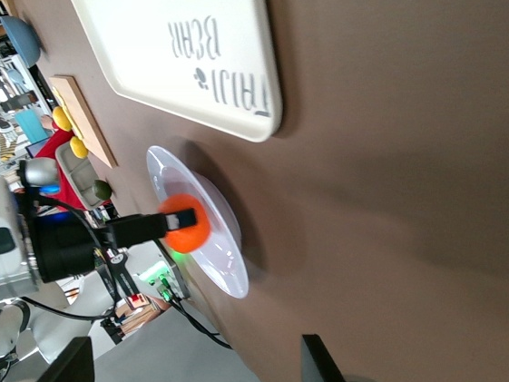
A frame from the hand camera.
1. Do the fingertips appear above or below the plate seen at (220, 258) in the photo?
below
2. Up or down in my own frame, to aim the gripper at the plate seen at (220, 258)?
down
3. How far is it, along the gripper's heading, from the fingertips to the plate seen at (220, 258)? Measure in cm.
~31.1 centimeters
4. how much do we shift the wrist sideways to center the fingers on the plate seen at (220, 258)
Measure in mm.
12 millimeters right
